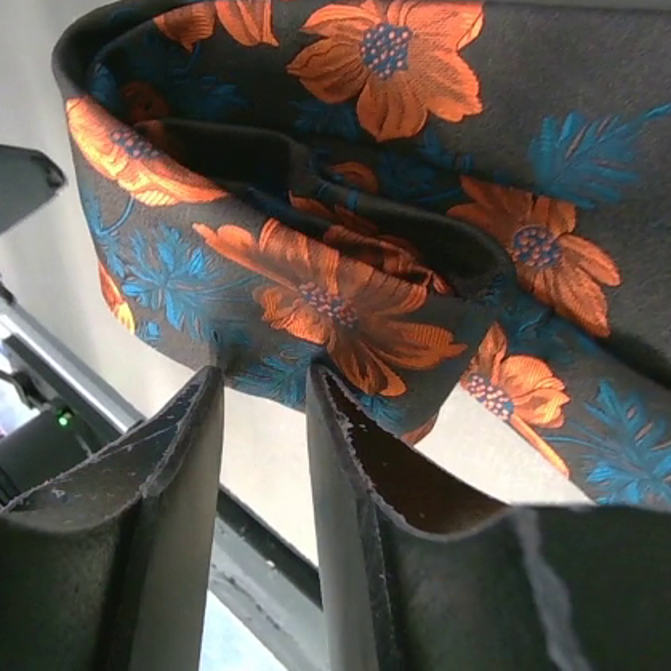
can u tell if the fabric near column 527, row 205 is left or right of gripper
Right.

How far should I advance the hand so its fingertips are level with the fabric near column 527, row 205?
About 0.4in.

